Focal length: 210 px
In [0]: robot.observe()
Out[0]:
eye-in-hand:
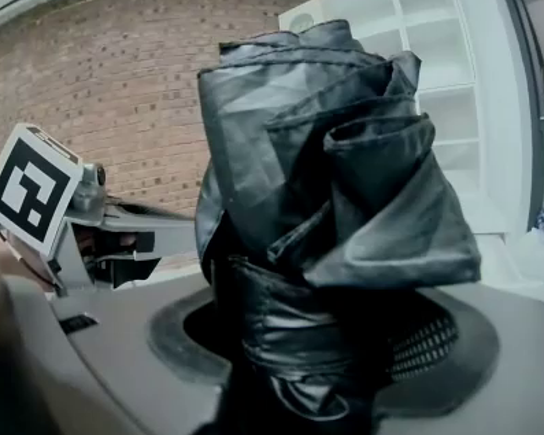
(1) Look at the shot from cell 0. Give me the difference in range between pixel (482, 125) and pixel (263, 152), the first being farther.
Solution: 442 mm
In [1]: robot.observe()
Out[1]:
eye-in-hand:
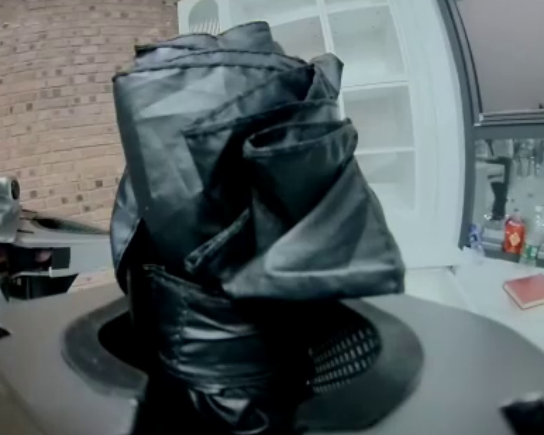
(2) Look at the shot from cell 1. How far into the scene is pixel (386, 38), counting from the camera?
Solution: 668 mm
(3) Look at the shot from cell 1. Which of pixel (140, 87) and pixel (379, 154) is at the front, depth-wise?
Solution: pixel (140, 87)
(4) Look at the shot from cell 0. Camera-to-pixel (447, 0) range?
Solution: 394 mm
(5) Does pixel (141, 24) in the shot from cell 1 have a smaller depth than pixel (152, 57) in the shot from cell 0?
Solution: yes
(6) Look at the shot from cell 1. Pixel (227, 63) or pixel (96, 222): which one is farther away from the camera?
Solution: pixel (96, 222)
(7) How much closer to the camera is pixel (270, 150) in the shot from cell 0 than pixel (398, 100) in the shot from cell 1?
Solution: 692 mm
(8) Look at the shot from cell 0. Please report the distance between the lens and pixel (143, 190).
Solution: 1324 mm
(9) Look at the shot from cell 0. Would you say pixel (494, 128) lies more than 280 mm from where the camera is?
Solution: yes
